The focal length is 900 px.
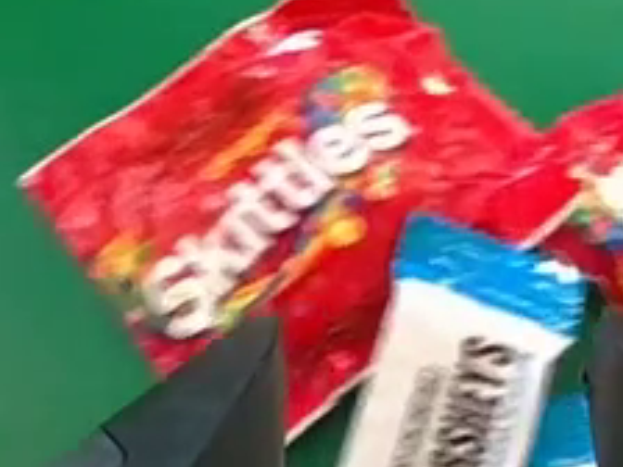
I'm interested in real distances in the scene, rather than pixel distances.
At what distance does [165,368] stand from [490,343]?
0.06 metres

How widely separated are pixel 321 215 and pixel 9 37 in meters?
0.08

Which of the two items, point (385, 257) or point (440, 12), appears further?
point (440, 12)

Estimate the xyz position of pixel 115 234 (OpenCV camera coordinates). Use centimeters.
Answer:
(-3.6, 0.0, 17.2)

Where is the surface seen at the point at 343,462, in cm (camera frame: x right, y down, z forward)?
(0.6, 3.8, 15.4)

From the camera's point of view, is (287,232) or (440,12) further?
(440,12)

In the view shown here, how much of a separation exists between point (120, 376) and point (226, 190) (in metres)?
0.04

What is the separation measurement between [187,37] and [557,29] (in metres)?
0.08

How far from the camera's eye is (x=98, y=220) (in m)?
0.17

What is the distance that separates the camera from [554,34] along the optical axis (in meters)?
0.18

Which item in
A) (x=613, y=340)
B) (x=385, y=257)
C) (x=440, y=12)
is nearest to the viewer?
(x=613, y=340)

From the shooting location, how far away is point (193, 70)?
17.9 cm

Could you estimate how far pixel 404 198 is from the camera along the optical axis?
0.17m

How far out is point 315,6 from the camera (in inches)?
7.12

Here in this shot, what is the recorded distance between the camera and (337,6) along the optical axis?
0.18 metres

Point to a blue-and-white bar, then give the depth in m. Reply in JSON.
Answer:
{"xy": [435, 423], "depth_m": 0.154}

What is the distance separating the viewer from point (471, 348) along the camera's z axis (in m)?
0.16

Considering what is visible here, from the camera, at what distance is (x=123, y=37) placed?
0.613 ft
